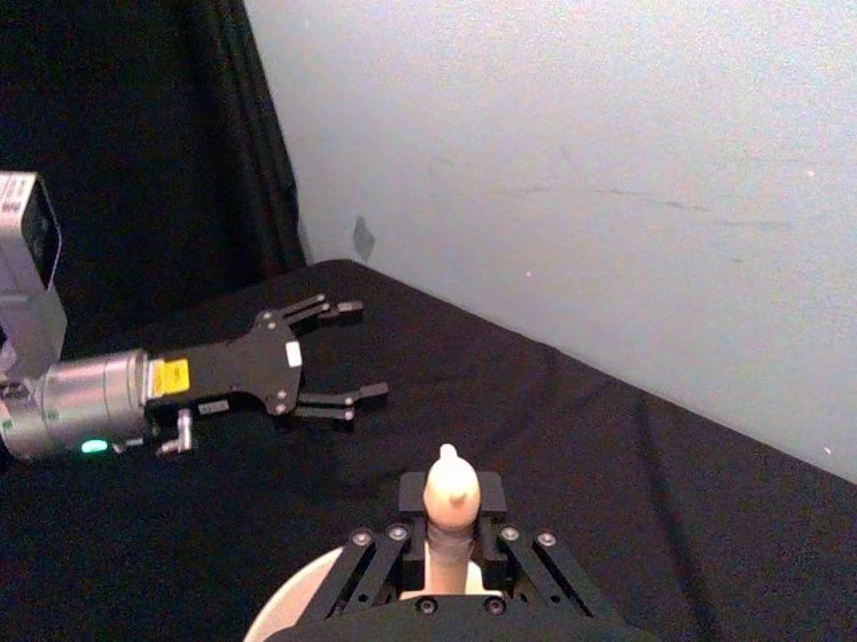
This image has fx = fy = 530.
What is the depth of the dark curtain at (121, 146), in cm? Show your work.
Physical size ≈ 34.7 cm
Edge pixels: (40, 170), (270, 103)
Apparent size = √((270 − 40)² + (170 − 103)²) = 240 px
Depth = focal length × physical size ÷ apparent size = 530 × 34.7 ÷ 240 = 76.6 cm
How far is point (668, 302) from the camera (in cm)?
43.4
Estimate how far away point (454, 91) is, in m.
0.534
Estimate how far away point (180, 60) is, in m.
0.805
